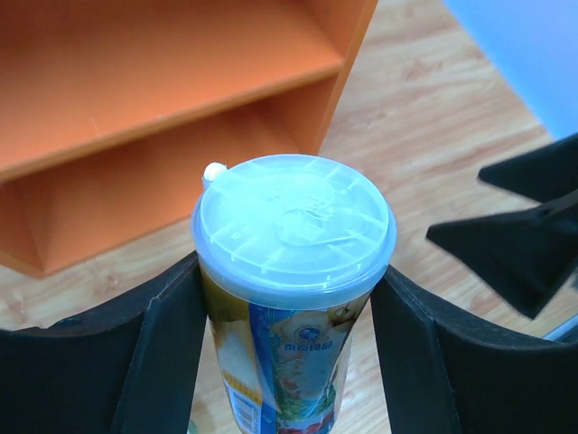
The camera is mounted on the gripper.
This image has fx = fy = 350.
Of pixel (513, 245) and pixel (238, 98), pixel (238, 98) is lower.
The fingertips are 10.4 inches off the floor.
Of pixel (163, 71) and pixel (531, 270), pixel (531, 270) is higher.
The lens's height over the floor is 16.0 inches.
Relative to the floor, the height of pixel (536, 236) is 9.9 inches.
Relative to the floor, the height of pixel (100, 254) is 0.0 inches.
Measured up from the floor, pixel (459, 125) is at 0.0 inches.
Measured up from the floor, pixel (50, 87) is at 7.4 inches.
